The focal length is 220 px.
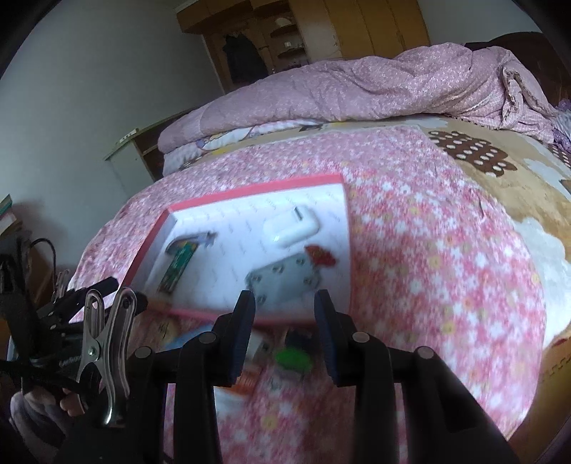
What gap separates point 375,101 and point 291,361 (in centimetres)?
68.1

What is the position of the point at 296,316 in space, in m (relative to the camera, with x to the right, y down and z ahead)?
(0.008, 0.065, 0.178)

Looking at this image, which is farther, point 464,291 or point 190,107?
point 190,107

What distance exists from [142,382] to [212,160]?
613 millimetres

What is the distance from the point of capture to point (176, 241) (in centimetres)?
27.5

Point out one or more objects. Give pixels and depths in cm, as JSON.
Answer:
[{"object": "grey plate", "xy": [286, 282], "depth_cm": 20.1}]

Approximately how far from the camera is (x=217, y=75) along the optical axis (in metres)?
2.657

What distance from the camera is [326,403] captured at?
12.7 cm

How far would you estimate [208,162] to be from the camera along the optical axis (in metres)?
0.563

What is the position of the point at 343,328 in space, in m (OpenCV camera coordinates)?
(0.023, 0.036, 0.082)

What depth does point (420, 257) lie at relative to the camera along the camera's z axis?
17.2 cm

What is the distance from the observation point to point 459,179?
0.723 feet

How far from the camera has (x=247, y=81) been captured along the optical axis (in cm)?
268.6

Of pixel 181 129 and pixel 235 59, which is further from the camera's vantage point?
pixel 235 59

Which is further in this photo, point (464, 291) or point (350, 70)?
point (350, 70)

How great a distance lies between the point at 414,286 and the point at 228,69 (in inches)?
147.99

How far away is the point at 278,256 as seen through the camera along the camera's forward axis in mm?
230

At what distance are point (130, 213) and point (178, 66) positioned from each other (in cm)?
263.7
